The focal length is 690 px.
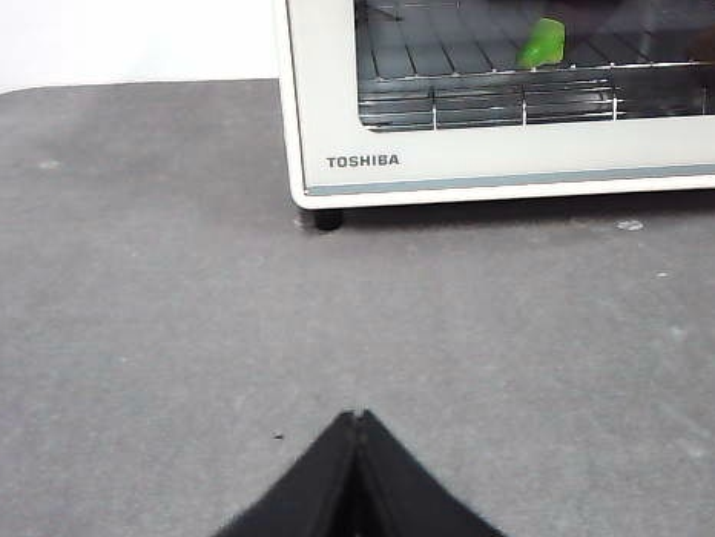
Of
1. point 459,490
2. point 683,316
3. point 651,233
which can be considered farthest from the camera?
point 651,233

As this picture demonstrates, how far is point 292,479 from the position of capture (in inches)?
3.94

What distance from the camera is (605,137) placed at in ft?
1.312

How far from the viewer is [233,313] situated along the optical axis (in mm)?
370

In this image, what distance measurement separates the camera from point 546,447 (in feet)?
0.920

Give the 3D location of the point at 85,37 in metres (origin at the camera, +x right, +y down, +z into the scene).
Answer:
(-0.278, -0.235, 0.723)

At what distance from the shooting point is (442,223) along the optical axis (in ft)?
1.460

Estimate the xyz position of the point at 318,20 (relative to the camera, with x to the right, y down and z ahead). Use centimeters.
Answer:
(-2.0, -12.5, 35.7)

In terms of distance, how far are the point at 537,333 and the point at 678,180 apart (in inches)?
5.65

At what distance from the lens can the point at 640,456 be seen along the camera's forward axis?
274 millimetres

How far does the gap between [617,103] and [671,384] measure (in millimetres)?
166

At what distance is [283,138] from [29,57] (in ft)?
1.071

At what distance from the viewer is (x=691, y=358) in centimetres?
32.3

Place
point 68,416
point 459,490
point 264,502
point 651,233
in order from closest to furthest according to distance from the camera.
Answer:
point 264,502
point 459,490
point 68,416
point 651,233

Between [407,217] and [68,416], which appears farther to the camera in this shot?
[407,217]

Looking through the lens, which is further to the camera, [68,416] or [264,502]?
[68,416]

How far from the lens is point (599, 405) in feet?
0.981

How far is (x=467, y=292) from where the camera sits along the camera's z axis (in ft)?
1.236

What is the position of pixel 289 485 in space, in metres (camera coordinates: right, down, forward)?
(-0.010, 0.031, 0.098)

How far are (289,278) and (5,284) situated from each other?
16.6 centimetres

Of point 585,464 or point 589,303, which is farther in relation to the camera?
point 589,303

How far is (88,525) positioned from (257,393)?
0.292 ft

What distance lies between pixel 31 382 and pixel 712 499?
29.7 cm
